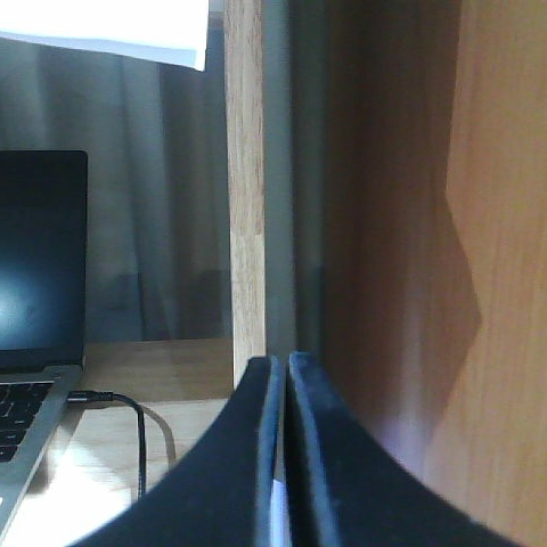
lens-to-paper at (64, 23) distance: 7.7 inches
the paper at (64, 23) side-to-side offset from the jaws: left 2.9 inches
